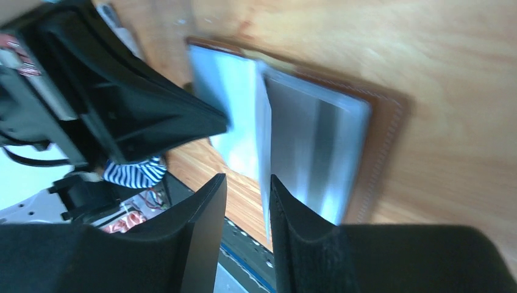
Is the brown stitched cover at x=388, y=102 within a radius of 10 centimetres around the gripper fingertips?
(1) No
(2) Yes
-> 2
